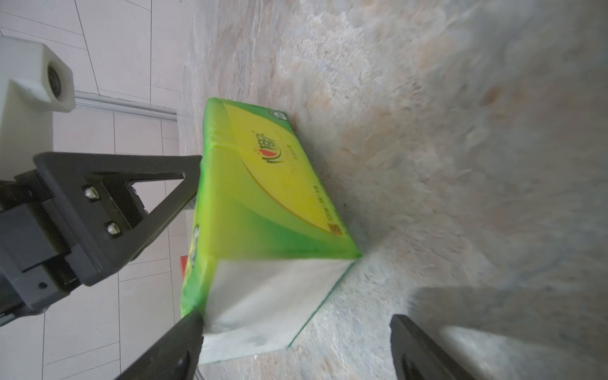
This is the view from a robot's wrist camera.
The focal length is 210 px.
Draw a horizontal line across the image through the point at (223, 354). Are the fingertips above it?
Yes
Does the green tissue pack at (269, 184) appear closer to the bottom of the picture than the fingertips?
No
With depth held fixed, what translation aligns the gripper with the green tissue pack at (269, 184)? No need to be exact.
0.01 m left; 0.05 m up
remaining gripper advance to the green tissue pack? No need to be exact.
Approx. 0.03 m
